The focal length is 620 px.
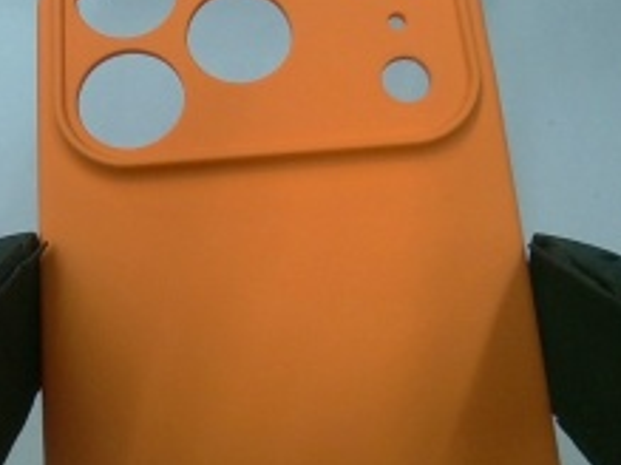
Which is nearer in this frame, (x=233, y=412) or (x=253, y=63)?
(x=233, y=412)

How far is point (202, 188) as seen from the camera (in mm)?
88

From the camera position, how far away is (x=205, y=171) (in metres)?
0.088

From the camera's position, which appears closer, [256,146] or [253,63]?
[256,146]

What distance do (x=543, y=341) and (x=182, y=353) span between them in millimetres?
50

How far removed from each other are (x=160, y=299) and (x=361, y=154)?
3.6 centimetres

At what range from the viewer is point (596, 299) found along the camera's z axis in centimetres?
7.9

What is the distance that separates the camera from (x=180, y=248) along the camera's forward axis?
0.282 ft

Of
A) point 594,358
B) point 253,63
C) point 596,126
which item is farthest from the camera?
point 253,63

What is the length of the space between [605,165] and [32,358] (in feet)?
0.619

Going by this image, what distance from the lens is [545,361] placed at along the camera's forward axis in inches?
3.55

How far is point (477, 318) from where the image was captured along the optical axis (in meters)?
0.090

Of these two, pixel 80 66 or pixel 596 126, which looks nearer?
pixel 80 66

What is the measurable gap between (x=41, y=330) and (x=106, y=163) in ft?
0.085

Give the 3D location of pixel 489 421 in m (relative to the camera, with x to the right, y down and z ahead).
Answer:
(0.024, 0.025, 0.087)

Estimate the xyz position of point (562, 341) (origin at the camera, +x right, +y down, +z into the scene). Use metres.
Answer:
(0.032, 0.014, 0.086)

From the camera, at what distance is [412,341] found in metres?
0.088

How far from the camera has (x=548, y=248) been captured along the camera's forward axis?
91mm

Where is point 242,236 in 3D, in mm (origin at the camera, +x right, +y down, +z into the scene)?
(-10, 1, 87)

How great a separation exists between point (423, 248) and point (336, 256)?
1.2 centimetres

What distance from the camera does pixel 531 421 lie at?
0.088 metres

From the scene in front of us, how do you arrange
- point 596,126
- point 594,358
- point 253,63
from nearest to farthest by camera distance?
1. point 594,358
2. point 596,126
3. point 253,63
